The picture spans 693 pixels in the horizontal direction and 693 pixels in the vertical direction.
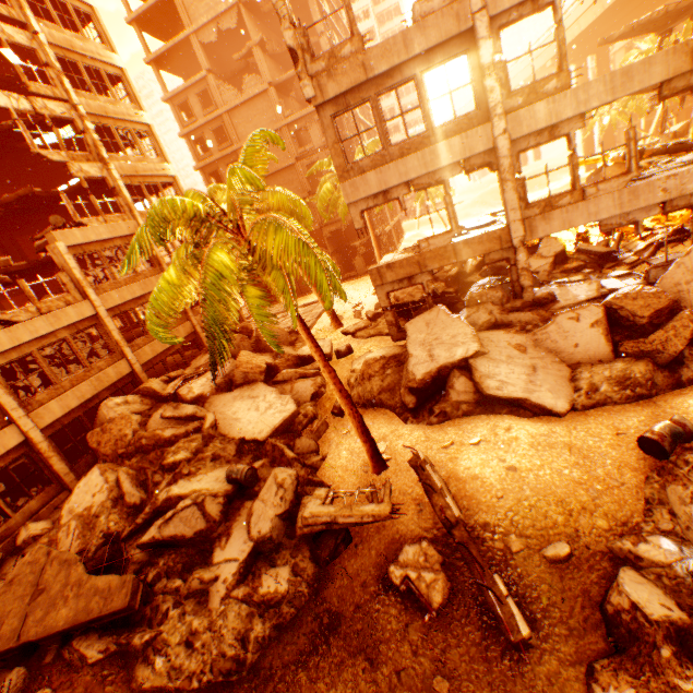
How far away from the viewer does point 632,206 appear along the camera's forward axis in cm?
1026

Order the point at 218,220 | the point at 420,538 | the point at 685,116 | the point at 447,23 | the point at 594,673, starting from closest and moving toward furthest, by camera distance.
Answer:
the point at 594,673
the point at 420,538
the point at 218,220
the point at 447,23
the point at 685,116

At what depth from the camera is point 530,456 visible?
7.66 m

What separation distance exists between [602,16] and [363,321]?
165 feet

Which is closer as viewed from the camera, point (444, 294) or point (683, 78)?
point (683, 78)

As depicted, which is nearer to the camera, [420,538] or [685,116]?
[420,538]

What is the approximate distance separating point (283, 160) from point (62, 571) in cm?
3418

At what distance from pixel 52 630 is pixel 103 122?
2205 cm

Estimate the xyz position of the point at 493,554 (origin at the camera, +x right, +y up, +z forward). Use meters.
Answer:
(2.64, -3.74, 6.26)

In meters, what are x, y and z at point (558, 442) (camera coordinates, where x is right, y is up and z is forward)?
(4.76, -2.16, 7.86)

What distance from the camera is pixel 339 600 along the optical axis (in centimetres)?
701

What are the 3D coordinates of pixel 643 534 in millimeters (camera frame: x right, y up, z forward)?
(4829, -3058, 5687)

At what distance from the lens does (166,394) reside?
14.8 metres

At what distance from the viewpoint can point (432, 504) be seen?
674 centimetres

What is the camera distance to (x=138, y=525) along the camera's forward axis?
9.04 metres

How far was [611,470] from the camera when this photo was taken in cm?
698

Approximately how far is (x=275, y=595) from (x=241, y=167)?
855cm

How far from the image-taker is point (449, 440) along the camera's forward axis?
9.20 metres

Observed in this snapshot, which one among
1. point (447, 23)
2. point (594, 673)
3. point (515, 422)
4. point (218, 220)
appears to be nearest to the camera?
point (594, 673)

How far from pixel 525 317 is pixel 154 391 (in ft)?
50.6

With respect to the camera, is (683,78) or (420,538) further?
(683,78)

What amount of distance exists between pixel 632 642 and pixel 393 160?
12.1m

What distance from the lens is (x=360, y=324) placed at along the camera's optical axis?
18644mm
